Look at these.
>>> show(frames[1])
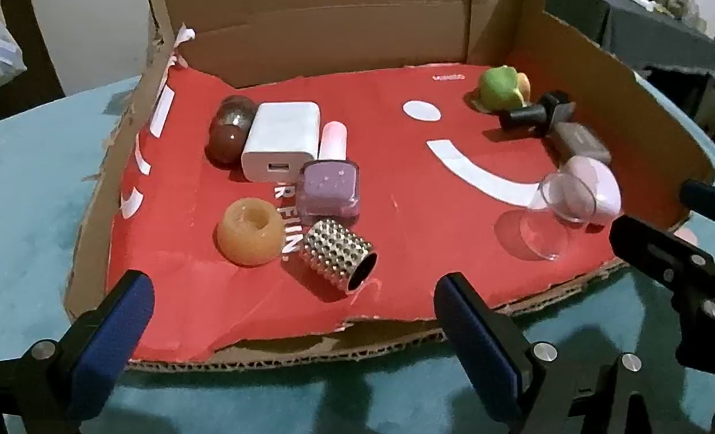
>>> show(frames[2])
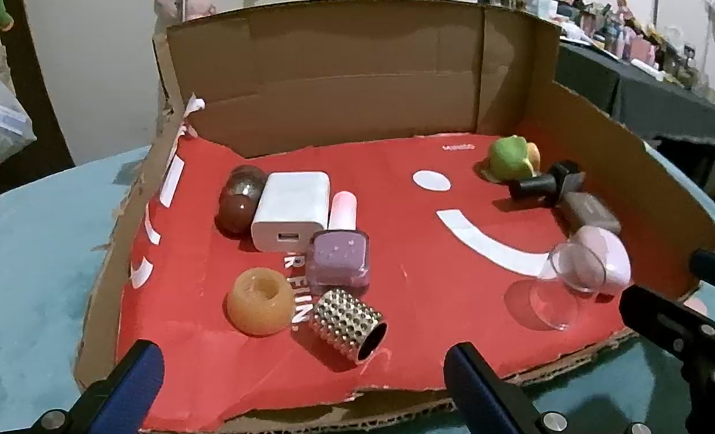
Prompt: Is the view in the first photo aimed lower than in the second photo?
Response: Yes

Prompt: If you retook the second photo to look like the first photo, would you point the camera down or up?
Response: Down

